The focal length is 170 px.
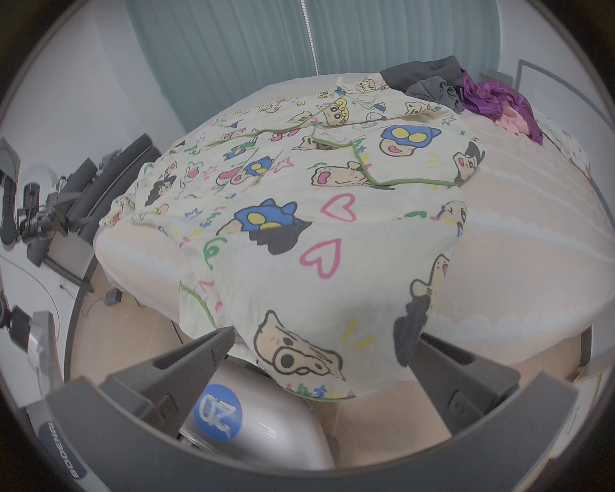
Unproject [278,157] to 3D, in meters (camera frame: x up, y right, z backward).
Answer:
(0.091, -0.030, -0.157)

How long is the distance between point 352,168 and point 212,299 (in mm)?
139

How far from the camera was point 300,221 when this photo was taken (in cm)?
9.5

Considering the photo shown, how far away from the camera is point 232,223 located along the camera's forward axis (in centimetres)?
10.5

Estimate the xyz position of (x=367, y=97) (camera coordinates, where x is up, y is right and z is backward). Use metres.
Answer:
(0.318, 0.128, -0.268)

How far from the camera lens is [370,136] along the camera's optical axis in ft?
0.409

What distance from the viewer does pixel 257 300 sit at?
0.079 m

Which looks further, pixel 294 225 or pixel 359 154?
pixel 359 154

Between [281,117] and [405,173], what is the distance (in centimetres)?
26.4

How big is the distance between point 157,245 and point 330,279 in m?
0.171

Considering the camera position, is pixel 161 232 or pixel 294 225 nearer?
pixel 294 225

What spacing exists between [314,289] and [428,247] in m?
0.057

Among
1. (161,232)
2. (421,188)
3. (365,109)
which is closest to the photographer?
(421,188)

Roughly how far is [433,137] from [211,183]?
8.36 inches

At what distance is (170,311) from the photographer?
14.7 cm

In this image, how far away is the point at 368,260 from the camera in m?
0.073

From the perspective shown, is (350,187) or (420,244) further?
(350,187)

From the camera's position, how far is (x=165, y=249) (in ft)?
0.413

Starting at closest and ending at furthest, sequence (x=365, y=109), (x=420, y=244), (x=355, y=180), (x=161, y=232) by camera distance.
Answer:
1. (x=420, y=244)
2. (x=355, y=180)
3. (x=161, y=232)
4. (x=365, y=109)

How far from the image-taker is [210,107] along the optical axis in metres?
1.335

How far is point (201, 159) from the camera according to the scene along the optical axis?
20.8cm

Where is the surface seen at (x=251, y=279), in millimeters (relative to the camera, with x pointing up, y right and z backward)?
(-17, -28, -82)

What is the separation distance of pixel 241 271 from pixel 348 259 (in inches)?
2.19
